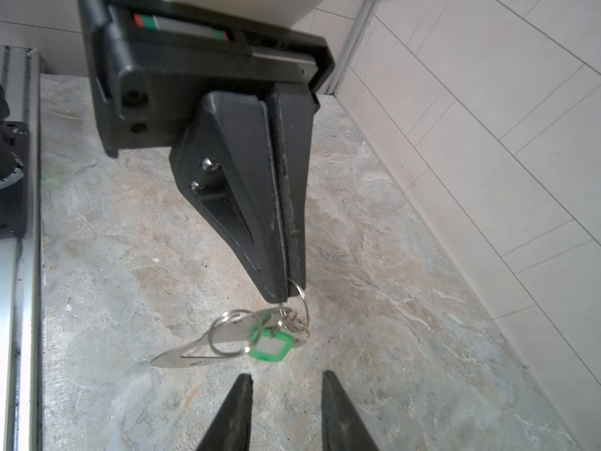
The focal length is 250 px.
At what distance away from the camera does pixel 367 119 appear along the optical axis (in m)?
0.77

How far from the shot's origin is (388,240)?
55.8 centimetres

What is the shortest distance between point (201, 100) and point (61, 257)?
1.214 feet

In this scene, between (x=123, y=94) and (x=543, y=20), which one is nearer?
(x=123, y=94)

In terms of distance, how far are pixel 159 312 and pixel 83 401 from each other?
11.0 centimetres

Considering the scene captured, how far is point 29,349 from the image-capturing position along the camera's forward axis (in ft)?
0.81

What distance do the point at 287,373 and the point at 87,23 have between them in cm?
36.4

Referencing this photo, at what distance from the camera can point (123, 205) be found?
1.247ft

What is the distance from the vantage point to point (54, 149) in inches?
15.27

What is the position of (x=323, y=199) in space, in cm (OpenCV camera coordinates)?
(4.7, -4.8, 55.4)

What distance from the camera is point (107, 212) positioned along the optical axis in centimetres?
36.4

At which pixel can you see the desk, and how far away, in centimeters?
(401, 312), 46.7 centimeters

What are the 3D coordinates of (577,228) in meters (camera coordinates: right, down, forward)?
(0.451, 0.006, 0.454)

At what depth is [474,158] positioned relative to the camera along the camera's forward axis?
0.56m

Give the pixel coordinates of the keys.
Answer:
(271, 348)

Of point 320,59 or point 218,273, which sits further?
point 218,273

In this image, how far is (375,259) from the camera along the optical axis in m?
0.51

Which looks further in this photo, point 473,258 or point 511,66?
point 473,258

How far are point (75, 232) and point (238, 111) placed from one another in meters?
0.39
